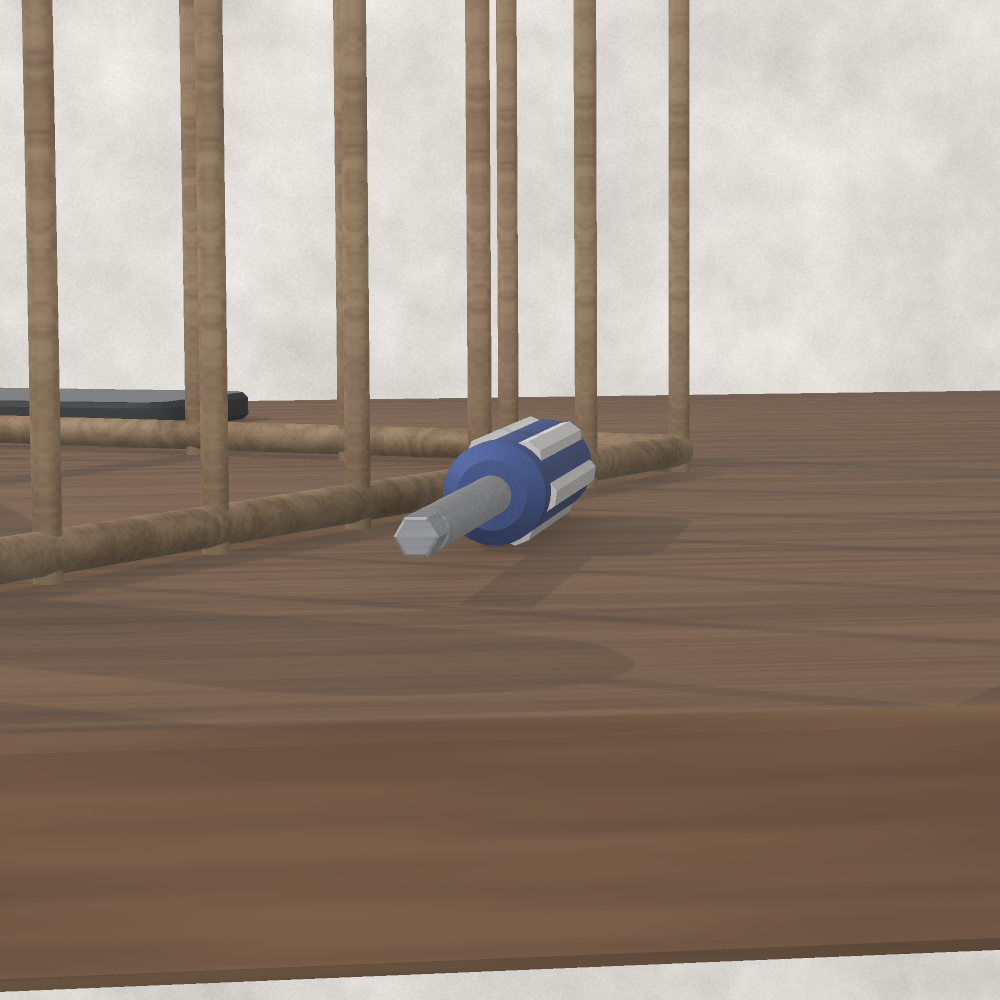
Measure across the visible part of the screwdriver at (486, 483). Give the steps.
True size ≈ 1.9 cm
Edges: (470, 444), (512, 543)
Size in the image = √((512 − 470)² + (543 − 444)²) = 108 px
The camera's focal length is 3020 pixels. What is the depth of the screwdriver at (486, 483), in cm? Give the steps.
Distance = focal length × true size ÷ size in the image = 3020 × 1.9 ÷ 108 = 53.1 cm
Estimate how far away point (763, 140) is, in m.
1.218
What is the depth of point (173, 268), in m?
1.187
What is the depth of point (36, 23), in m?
0.484
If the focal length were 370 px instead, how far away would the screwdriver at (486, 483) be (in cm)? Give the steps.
Distance = focal length × true size ÷ size in the image = 370 × 1.9 ÷ 108 = 6.5 cm
